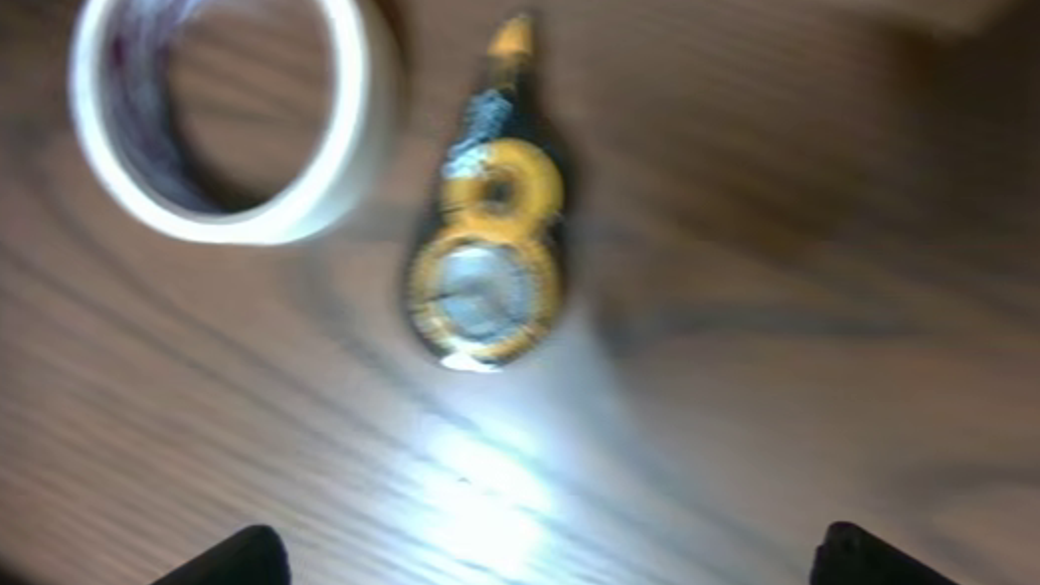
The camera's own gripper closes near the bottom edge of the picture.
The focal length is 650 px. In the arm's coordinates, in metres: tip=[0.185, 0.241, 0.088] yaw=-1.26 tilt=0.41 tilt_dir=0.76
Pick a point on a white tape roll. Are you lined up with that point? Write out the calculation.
White tape roll: at (134, 16)
Spot straight below the gripper: (606, 438)
Offset right in the picture ≈ -0.145 m
Offset up in the picture ≈ 0.126 m
Picture right, in the arm's axes = (cos(yaw), sin(yaw)) = (cos(-1.26), sin(-1.26)) = (0.306, -0.952)
Picture up, in the arm's axes = (-sin(yaw), cos(yaw)) = (0.952, 0.306)
Move = offset right × picture right + offset up × picture up = -0.145 × (0.306, -0.952) + 0.126 × (0.952, 0.306) = (0.076, 0.177) m
Target = tip + move = (0.185, 0.241) + (0.076, 0.177) = (0.261, 0.418) m
Distance to move = √(0.076² + 0.177²) = 0.193 m
Lined up (within 0.02 m)? 0.193 ≥ 0.02, so no
